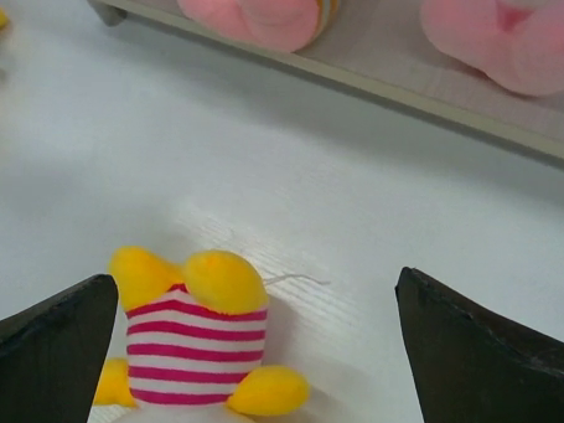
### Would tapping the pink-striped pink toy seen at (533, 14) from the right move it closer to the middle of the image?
Yes

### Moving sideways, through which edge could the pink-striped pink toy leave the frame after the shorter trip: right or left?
Right

